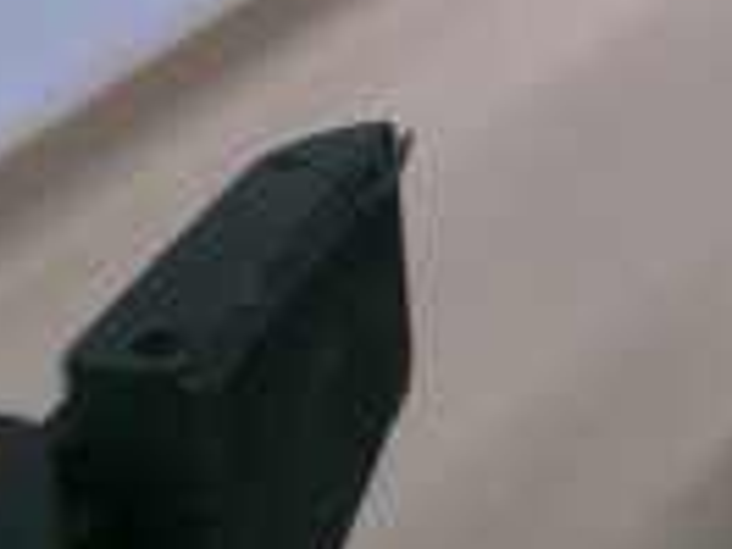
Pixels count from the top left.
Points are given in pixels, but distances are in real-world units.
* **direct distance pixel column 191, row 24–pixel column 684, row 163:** 71 mm
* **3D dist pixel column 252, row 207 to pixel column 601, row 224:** 89 mm
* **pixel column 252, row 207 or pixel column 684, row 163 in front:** pixel column 252, row 207
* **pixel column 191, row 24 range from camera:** 174 mm
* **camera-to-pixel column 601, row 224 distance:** 167 mm
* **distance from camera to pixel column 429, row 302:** 167 mm
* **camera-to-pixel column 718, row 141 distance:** 169 mm
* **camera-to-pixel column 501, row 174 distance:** 172 mm
